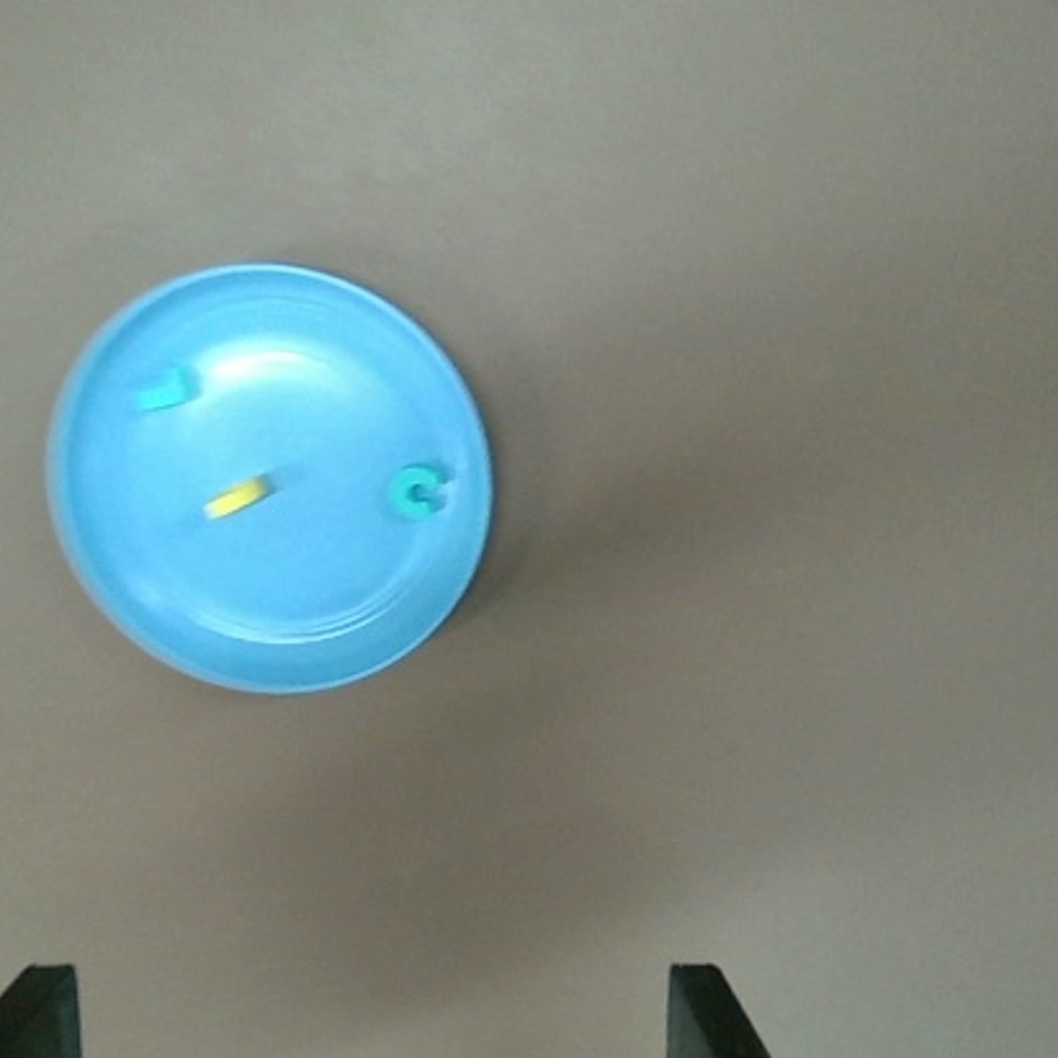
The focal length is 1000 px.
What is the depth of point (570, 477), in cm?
47.4
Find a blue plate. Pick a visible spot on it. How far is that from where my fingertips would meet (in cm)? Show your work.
Where the fingertips would meet: pixel (377, 985), depth ≈ 16.4 cm
Blue plate: pixel (269, 456), depth ≈ 46.4 cm
Forward = object depth - fingertip depth = 46.4 - 16.4 = 30.0 cm
Right of the fingertips ≈ -6.9 cm
Down from the fingertips ≈ -13.3 cm
Straight-line distance = √(forward² + right² + down²) = √(30.0² + (-6.9)² + (-13.3)²) = 33.5 cm
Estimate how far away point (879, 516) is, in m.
0.482
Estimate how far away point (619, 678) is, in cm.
50.7
